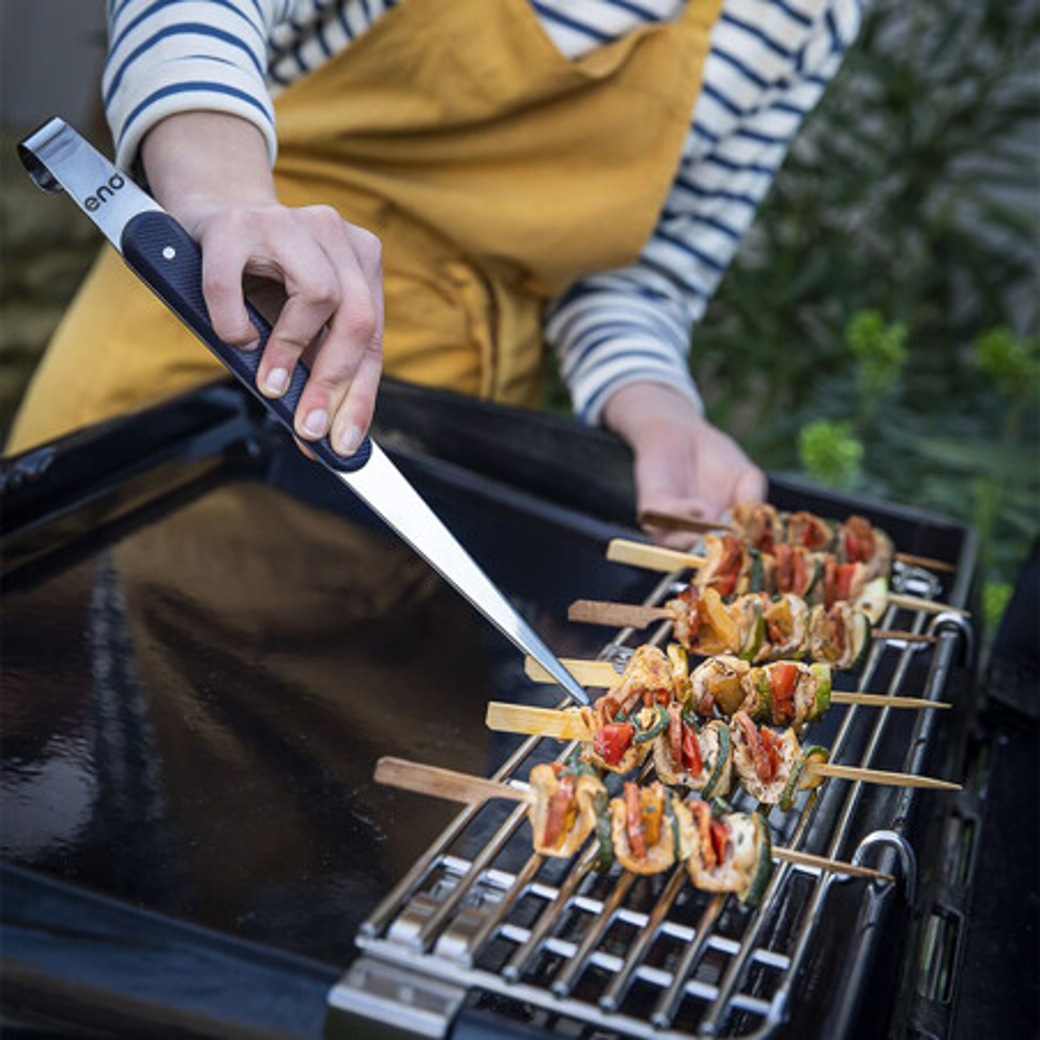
Taking depth into account, the zucchini slice at [760, 866] and the point at [205, 785] are 27 cm apart.
Taking depth into account, the point at [44, 594] and the metal tongs at [185, 300] are 24 cm apart.
Taking depth into account, the wooden skewer at [495, 790] and the kebab skewer at [629, 827] are 6 cm apart.
Taking depth into account, the point at [143, 385] and the point at [438, 454] are 21 cm apart.
The metal tongs is at a depth of 101 cm.
The depth of the kebab skewer at [629, 827] is 96 cm.
